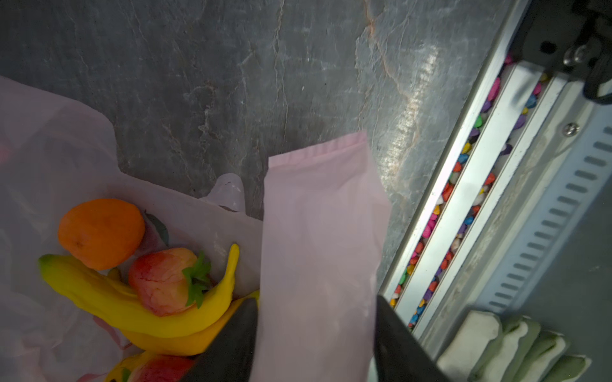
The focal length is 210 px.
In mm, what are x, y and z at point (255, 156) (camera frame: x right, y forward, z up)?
(-46, 187, 26)

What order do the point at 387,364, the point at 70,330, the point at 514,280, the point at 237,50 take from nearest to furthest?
the point at 387,364, the point at 237,50, the point at 514,280, the point at 70,330

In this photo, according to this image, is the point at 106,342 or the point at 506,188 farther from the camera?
the point at 106,342

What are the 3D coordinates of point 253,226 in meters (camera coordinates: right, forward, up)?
(-0.053, 0.209, -0.035)

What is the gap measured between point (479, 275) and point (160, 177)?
0.31 meters

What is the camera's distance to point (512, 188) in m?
0.18

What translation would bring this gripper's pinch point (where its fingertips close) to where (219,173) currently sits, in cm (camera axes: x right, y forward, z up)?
(-8.0, 9.9, 6.3)

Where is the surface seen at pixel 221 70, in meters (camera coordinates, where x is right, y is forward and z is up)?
(-0.068, 0.169, 0.087)

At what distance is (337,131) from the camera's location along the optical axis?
17.6 centimetres

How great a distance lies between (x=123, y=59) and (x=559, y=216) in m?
0.38

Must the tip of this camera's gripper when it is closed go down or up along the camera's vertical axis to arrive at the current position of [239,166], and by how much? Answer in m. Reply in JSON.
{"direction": "up", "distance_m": 0.068}

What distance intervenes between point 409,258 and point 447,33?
0.569 feet

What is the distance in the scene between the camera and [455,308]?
0.721 feet

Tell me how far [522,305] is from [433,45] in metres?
0.24

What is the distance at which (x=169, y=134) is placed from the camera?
18.7 cm

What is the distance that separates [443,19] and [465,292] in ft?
0.74

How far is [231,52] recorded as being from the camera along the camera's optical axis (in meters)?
0.16

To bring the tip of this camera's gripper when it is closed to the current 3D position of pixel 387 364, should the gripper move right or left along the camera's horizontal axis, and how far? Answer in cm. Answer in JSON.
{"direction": "right", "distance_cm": 2.5}

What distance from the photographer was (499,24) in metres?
0.15

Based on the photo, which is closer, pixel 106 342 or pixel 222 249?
pixel 222 249

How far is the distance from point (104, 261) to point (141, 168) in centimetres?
8.1

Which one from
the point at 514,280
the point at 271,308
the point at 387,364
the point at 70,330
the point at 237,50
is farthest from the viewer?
the point at 70,330

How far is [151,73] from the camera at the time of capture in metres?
0.17

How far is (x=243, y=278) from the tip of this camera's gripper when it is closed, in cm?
15.4

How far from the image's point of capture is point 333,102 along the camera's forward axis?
169mm

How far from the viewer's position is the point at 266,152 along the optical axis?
186 millimetres
